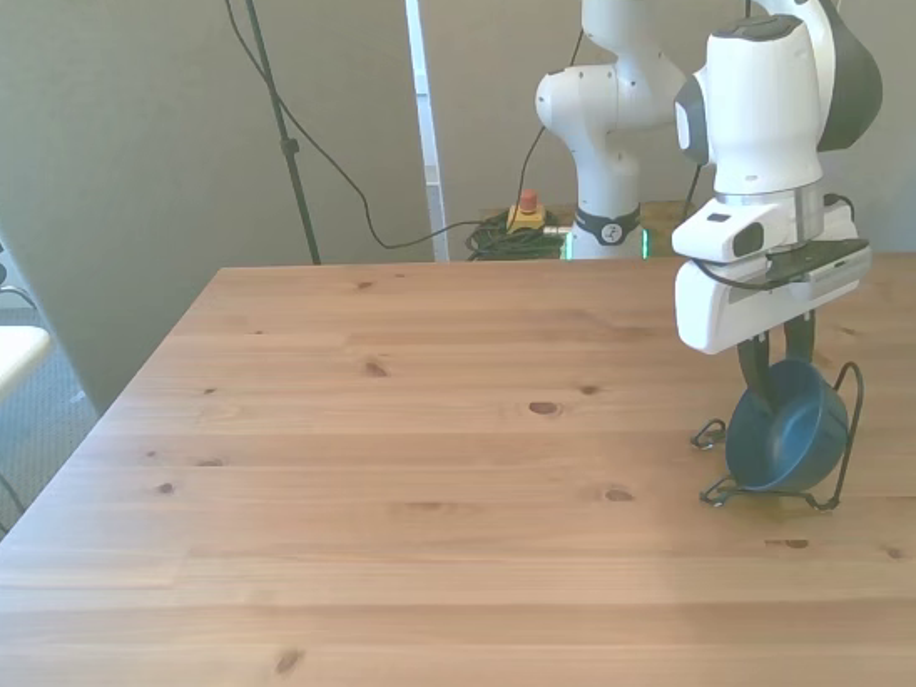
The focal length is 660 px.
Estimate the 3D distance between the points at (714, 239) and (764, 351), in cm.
13.4
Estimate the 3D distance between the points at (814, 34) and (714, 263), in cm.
25.7
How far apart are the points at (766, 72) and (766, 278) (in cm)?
17.0
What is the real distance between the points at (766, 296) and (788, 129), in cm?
14.1
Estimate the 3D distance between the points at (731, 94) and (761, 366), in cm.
24.0
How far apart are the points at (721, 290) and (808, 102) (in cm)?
15.7
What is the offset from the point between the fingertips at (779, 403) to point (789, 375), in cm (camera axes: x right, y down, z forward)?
1.1, -2.7, 0.3
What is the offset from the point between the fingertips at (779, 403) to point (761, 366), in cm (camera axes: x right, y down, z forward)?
-3.3, -3.9, -3.9
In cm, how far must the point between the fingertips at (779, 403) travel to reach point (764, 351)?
7.3
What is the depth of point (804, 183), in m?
0.531
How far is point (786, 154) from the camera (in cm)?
51.7
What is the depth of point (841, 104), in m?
0.576
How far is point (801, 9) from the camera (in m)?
0.621
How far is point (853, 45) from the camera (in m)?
0.580
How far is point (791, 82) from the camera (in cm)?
49.8
